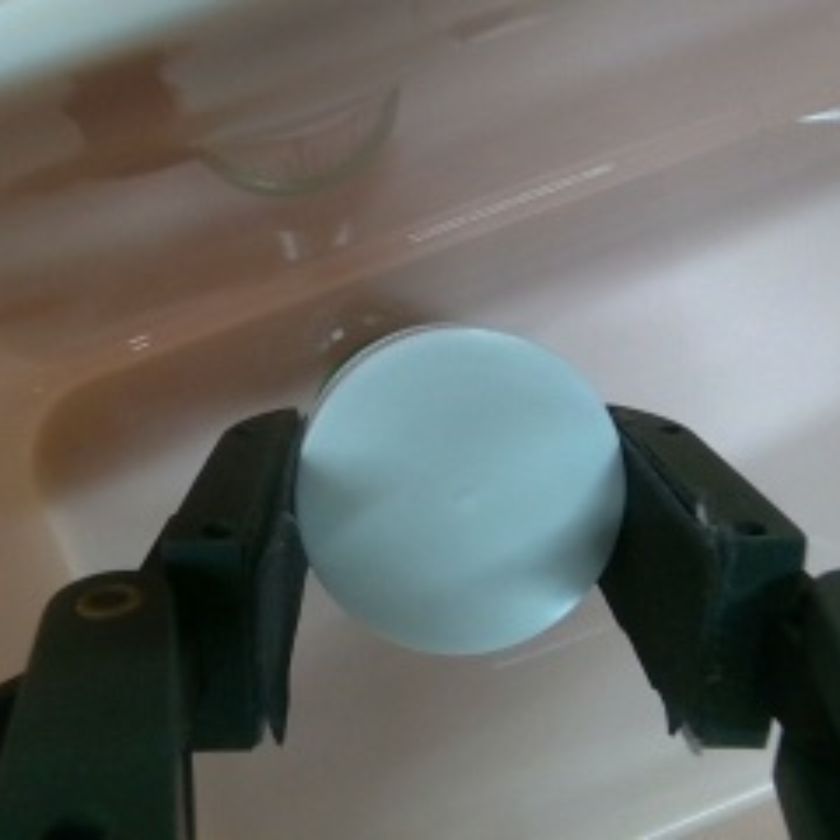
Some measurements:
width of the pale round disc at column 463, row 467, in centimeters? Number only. 3.9
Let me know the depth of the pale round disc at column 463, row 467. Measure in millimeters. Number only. 90
